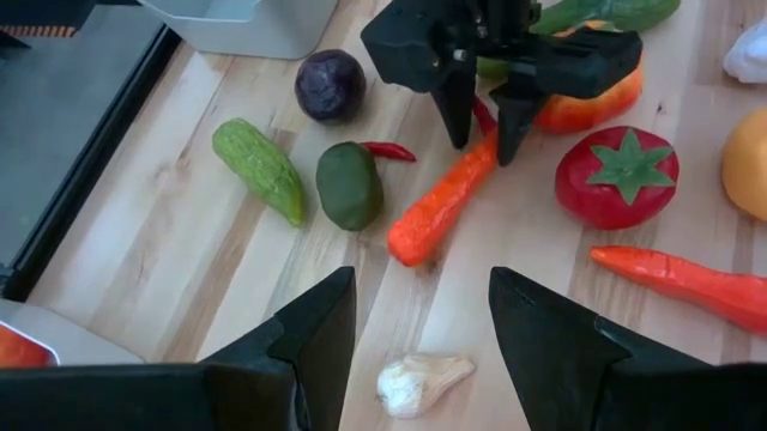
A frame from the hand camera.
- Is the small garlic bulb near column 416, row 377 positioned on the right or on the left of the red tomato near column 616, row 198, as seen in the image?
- Left
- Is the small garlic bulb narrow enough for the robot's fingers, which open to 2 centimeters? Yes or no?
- No
